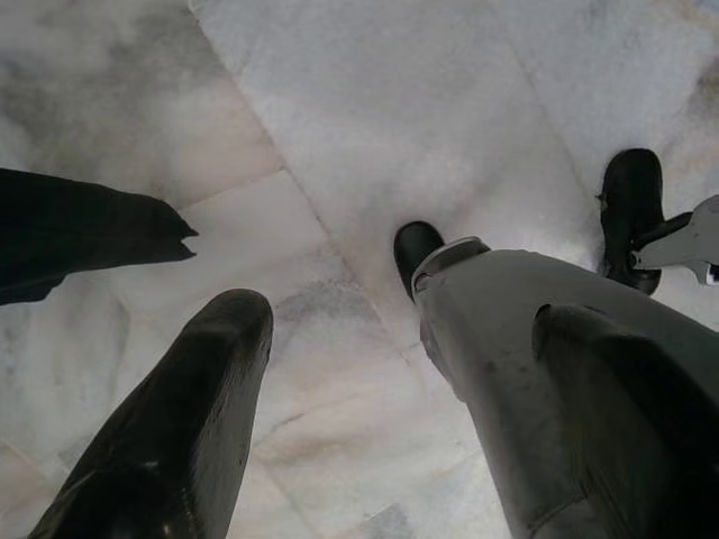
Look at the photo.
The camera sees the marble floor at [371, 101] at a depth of 59 cm.
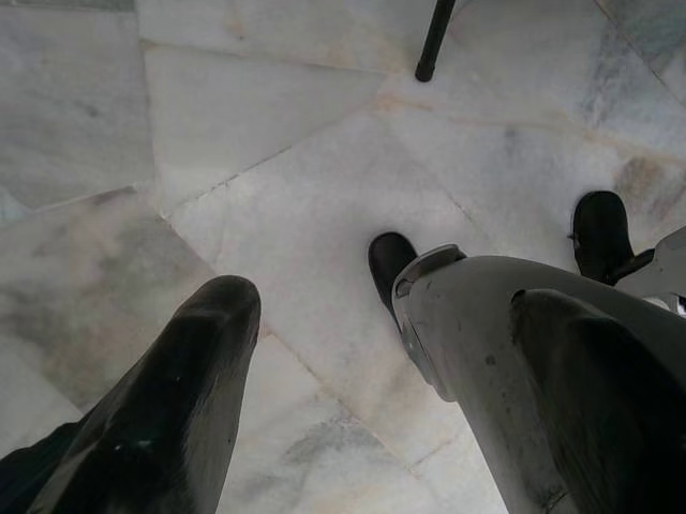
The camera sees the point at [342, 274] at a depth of 64 cm.
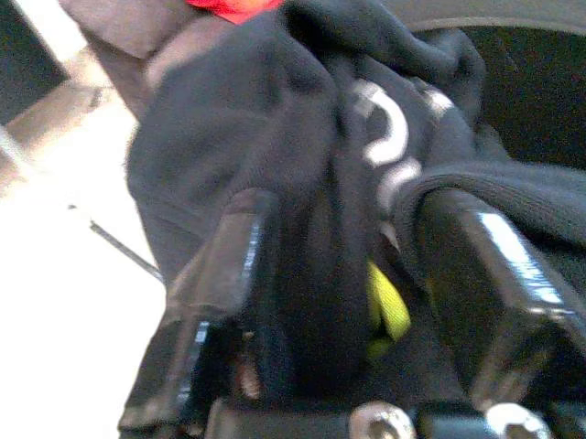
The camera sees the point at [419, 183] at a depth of 9 cm.
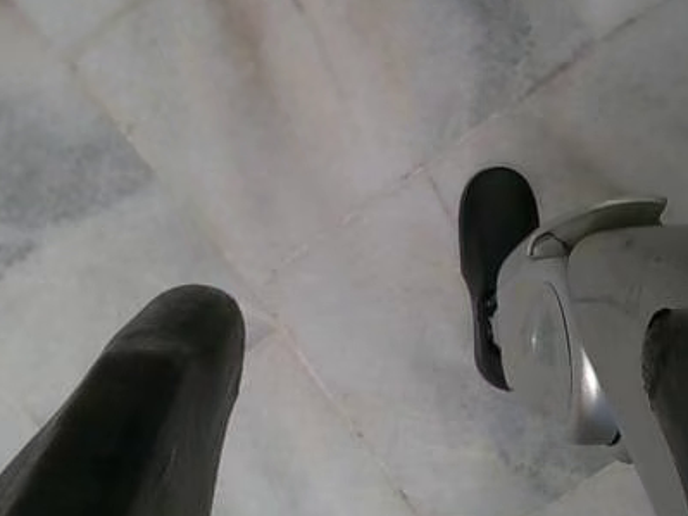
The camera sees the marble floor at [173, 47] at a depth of 63 cm.
